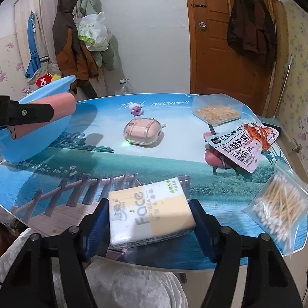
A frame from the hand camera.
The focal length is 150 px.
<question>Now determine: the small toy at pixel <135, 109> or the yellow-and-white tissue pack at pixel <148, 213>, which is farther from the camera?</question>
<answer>The small toy.</answer>
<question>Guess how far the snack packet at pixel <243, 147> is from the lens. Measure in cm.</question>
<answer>~17.5 centimeters.</answer>
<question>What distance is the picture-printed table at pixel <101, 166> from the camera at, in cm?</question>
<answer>~17.5 centimeters.</answer>
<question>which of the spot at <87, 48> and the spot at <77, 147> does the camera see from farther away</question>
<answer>The spot at <87, 48>.</answer>
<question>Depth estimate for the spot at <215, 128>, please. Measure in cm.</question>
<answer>~22.4 centimeters.</answer>
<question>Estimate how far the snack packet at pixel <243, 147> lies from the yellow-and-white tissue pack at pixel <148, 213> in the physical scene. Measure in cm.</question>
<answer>~15.8 centimeters.</answer>
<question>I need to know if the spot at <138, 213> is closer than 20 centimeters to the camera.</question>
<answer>Yes.</answer>
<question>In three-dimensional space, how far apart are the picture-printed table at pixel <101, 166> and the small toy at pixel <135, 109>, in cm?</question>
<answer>~13.2 centimeters.</answer>
